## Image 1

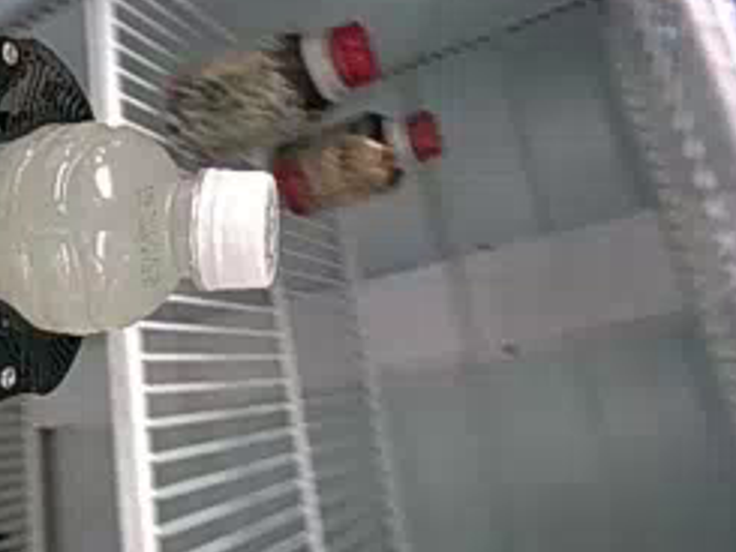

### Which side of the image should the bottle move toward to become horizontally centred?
right

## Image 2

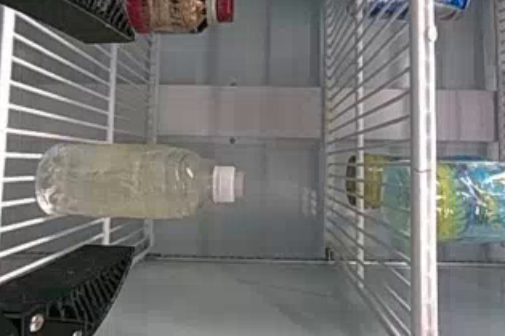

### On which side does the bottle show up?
left

